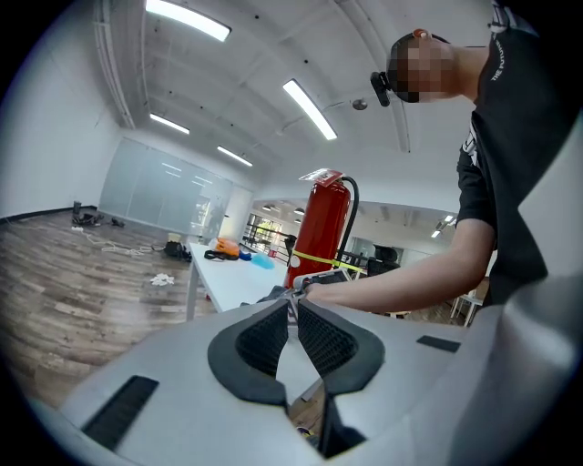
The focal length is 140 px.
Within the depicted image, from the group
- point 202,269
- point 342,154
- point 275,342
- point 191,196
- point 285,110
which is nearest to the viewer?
point 275,342

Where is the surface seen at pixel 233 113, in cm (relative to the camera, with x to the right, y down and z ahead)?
(-164.6, -332.8, 294.8)

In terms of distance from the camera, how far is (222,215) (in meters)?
4.955

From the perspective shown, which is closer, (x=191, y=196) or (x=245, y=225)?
(x=191, y=196)

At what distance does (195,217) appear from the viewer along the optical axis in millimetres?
4212

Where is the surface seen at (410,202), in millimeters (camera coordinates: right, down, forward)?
(2289, -580, 2168)

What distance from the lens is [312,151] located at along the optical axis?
3.974 meters

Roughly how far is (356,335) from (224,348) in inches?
2.47

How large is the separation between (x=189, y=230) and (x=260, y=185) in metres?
3.478

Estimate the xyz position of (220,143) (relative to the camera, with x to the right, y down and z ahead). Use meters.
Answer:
(-2.687, -3.340, 4.283)

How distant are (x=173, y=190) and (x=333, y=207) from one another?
5244mm

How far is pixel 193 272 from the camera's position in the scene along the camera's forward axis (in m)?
0.658

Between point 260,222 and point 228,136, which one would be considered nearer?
point 228,136

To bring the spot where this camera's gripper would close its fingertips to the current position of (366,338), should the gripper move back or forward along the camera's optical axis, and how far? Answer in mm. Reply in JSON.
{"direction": "back", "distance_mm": 59}

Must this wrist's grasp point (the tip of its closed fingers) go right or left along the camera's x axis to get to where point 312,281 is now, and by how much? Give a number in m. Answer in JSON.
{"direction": "right", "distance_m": 0.030}

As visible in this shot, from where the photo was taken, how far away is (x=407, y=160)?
2239mm

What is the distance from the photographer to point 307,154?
4168 millimetres

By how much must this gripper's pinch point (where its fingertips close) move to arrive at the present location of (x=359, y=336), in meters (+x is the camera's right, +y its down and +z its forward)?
(0.025, -0.002, -0.056)

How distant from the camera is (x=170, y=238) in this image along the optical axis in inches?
94.74

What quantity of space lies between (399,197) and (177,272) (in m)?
4.203

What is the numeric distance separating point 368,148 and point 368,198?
4.477ft

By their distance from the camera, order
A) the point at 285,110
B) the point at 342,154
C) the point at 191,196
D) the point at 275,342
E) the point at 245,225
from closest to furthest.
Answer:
the point at 275,342, the point at 285,110, the point at 342,154, the point at 191,196, the point at 245,225

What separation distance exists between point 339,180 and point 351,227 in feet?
0.529

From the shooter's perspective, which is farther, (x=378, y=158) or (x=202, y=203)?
(x=202, y=203)

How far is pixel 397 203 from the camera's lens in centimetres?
233.8

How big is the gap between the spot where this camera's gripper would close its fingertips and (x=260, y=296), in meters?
0.382

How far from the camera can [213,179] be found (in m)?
4.507
